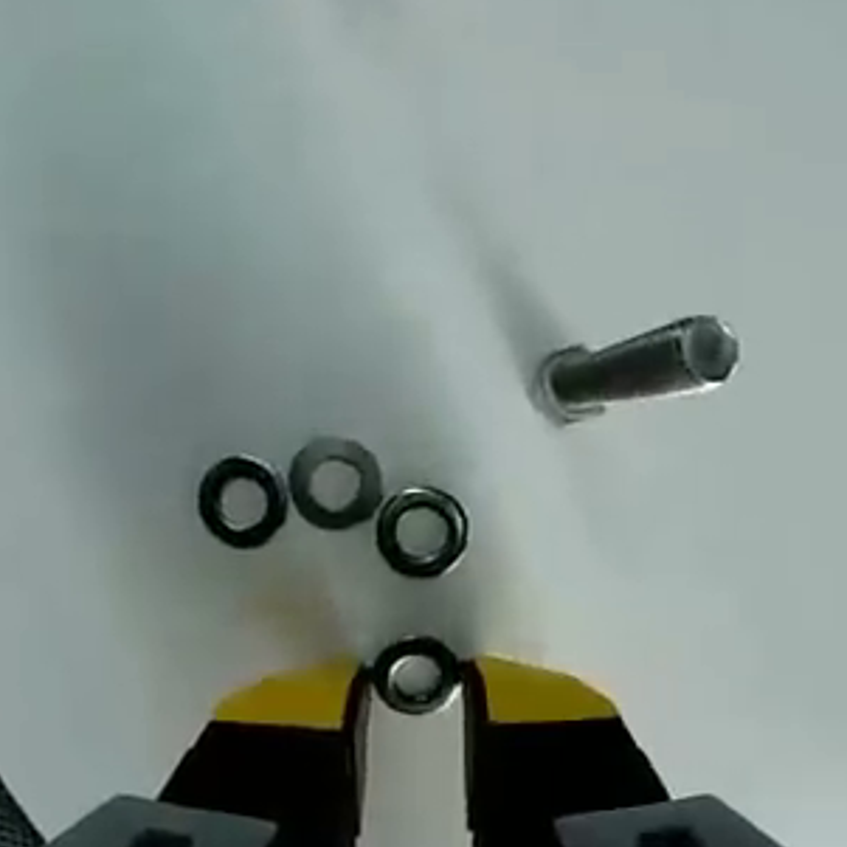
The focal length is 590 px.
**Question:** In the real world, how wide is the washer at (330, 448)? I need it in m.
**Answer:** 0.020 m

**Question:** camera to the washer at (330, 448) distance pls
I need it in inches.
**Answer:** 5.2 in

